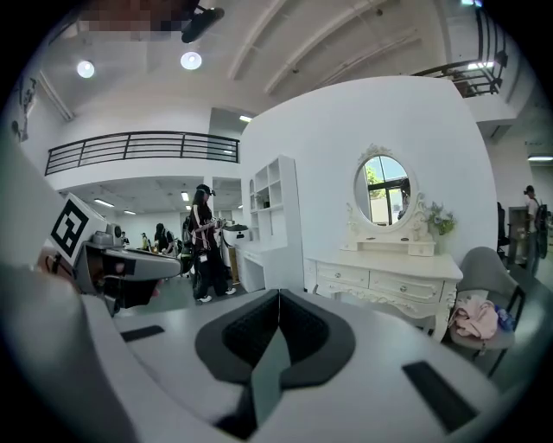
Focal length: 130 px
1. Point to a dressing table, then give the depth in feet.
(385, 277), 1.9 feet
